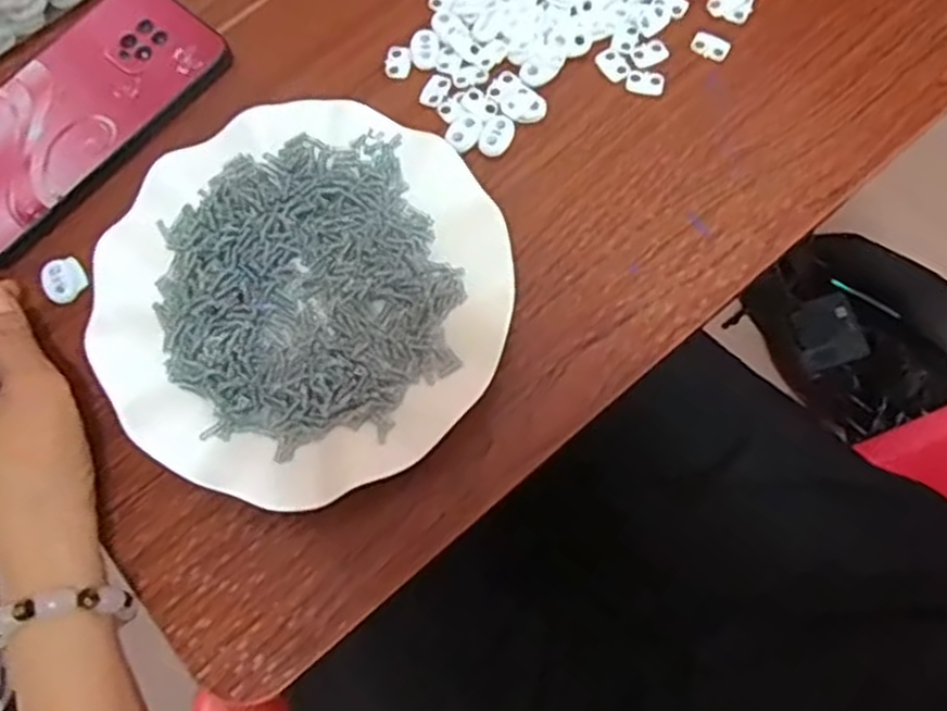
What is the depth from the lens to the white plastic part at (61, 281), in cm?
39.5
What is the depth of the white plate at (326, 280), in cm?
37.0
